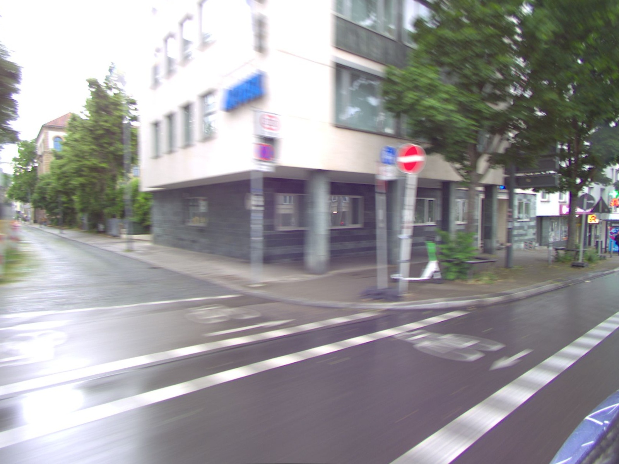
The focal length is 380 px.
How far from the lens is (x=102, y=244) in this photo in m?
22.4

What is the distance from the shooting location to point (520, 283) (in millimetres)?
10290

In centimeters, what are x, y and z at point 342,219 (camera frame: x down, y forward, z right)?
(-52, 1621, 138)

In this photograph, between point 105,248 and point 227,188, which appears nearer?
point 227,188

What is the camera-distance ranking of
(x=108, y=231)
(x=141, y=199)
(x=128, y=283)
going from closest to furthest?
(x=128, y=283) < (x=141, y=199) < (x=108, y=231)

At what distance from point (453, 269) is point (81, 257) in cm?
1452

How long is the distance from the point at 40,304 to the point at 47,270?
552cm

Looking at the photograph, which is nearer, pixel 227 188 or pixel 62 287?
pixel 62 287

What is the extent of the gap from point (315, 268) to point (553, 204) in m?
25.5

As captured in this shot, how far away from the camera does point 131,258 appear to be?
15.7 metres

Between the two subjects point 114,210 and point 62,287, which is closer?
point 62,287

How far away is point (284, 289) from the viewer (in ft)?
28.9

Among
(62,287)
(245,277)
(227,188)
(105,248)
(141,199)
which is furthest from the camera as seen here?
(141,199)

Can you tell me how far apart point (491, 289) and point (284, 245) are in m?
6.90

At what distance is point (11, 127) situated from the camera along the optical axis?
56.7 feet

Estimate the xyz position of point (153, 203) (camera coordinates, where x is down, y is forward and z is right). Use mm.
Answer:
(-1659, 22497, -9347)

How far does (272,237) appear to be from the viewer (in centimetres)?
1344

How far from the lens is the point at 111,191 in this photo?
33533mm

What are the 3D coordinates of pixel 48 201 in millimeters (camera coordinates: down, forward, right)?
(-4991, 62774, -44124)

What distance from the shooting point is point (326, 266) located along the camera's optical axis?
37.1 ft

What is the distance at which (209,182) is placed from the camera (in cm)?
1646

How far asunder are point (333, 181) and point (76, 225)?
47190 millimetres

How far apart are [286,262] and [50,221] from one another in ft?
267
